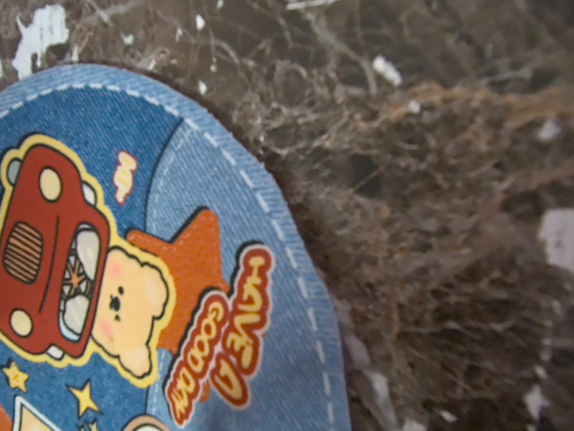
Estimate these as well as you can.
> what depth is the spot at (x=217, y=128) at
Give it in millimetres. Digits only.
95
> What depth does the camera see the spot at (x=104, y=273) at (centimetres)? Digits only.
11.3
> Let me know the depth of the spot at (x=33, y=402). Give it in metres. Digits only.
0.135
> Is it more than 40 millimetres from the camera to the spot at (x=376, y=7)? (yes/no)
Yes
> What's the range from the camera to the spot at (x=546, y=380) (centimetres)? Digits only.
7.9
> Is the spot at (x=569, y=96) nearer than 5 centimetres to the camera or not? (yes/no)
No
